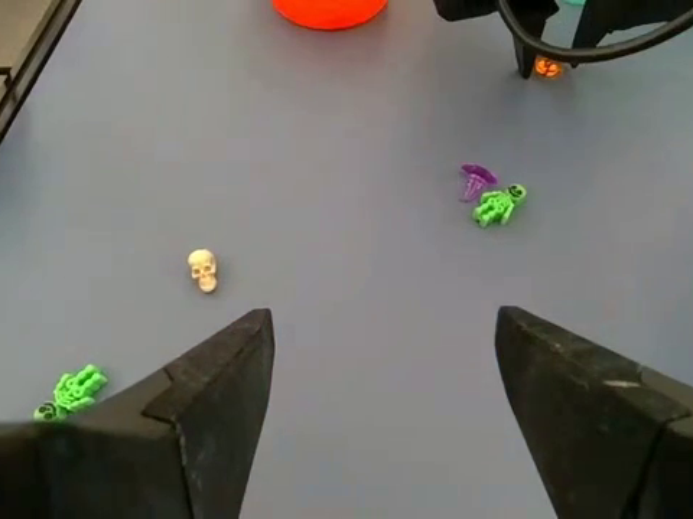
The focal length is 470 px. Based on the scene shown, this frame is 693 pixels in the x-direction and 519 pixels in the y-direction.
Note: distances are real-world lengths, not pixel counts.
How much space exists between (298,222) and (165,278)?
3.29 inches

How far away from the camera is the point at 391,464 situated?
22.3 centimetres

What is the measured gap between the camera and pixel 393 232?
0.280 meters

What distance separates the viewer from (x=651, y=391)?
0.230 feet

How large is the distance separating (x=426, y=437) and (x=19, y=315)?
0.231m

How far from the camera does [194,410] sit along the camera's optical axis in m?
0.062

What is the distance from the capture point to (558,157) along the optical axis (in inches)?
11.98

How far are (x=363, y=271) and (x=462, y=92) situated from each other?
6.22 inches

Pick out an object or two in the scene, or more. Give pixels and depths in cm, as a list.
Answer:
- purple trinket [475,179]: 29.1 cm
- cream skull [201,270]: 25.7 cm

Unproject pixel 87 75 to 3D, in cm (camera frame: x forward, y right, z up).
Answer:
(34.4, -19.4, 13.8)

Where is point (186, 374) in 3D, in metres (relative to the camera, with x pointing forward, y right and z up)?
(0.071, -0.025, -0.018)

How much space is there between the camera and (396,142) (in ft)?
1.020

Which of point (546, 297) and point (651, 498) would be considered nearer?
point (651, 498)

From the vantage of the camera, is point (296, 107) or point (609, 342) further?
point (296, 107)

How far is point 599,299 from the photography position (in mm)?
260

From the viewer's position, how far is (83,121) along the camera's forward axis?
1.056ft

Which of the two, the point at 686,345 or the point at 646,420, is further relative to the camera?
the point at 686,345

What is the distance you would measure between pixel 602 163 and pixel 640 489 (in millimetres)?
286
